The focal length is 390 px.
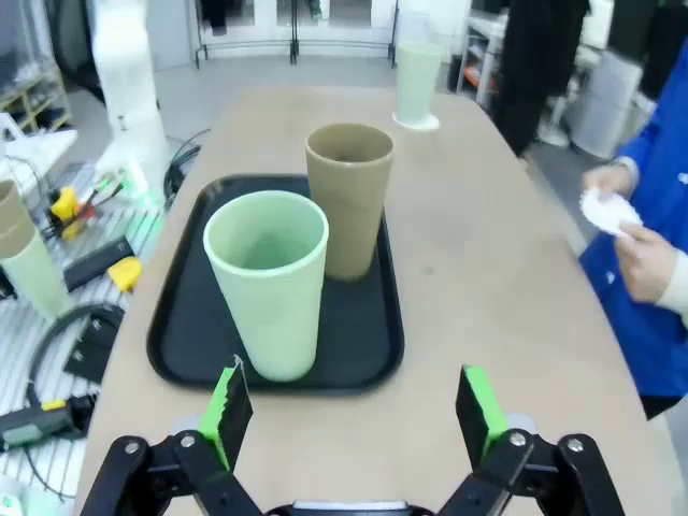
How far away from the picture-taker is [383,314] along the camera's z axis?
1.357 ft

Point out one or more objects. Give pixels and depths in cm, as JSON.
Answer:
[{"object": "tray", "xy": [184, 323], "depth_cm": 39.2}, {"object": "mint cup", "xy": [268, 282], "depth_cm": 24.0}]

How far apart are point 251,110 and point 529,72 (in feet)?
5.668

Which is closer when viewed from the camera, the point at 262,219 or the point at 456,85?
the point at 262,219

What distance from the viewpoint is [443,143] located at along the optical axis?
0.698 m

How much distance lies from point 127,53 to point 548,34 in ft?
6.400

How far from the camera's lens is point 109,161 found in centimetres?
70.6

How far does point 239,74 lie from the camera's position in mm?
3073

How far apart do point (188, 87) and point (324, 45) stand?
1.450m

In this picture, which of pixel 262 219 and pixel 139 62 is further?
pixel 139 62

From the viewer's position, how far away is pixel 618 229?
42.4 centimetres

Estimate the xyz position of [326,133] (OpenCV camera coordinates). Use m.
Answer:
(-0.021, -0.134, 0.378)

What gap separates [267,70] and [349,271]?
3.328 m

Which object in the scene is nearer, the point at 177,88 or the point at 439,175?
the point at 439,175

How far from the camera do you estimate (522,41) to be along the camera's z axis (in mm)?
1700

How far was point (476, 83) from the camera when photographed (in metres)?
2.762

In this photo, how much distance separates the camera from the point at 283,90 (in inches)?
33.43

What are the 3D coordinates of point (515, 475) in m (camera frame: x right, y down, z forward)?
(0.040, 0.050, 0.078)
